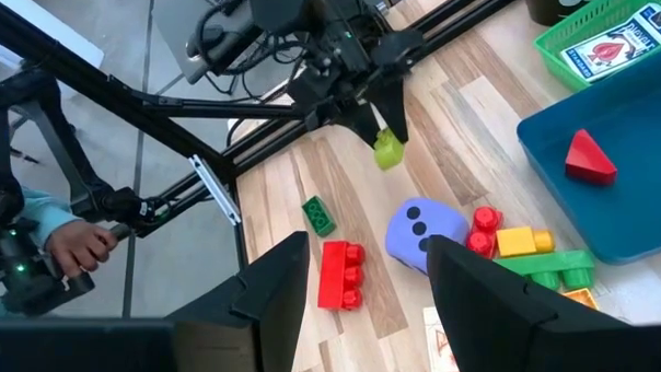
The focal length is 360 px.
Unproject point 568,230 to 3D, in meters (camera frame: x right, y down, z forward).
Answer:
(0.280, 0.052, 0.410)

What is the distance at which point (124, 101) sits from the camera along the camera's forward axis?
0.546 m

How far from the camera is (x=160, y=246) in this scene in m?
2.176

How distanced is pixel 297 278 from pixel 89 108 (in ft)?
15.095

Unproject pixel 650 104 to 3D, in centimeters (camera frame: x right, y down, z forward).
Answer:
(38.8, -9.9, 42.2)

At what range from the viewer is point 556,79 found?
49.6cm

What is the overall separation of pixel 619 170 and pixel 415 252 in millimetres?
261

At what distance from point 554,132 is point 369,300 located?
32.9 centimetres

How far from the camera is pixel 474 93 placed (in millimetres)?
552

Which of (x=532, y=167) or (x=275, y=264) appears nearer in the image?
(x=275, y=264)

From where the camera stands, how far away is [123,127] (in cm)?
318.6

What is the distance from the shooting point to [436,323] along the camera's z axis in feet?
1.382

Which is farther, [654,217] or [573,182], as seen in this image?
[573,182]

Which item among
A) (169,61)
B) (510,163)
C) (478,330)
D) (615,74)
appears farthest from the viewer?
(169,61)

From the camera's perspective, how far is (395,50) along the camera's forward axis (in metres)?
0.340

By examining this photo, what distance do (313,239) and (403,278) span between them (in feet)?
0.546

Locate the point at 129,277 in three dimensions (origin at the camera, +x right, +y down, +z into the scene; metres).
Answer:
(-1.242, 0.565, 2.197)

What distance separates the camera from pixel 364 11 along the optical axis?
517 millimetres

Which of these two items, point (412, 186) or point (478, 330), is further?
point (412, 186)

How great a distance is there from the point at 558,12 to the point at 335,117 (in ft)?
1.209

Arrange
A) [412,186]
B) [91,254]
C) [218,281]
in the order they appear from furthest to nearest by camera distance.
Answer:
[218,281] → [91,254] → [412,186]

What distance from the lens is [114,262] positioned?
2348 millimetres

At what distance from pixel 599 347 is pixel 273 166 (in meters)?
0.681
